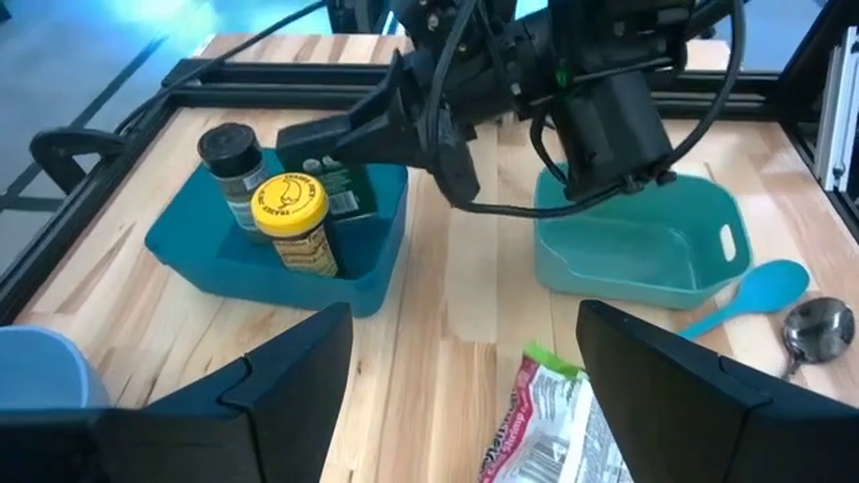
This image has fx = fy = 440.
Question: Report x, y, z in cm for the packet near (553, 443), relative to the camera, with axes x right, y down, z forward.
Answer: (7.1, 11.6, 25.3)

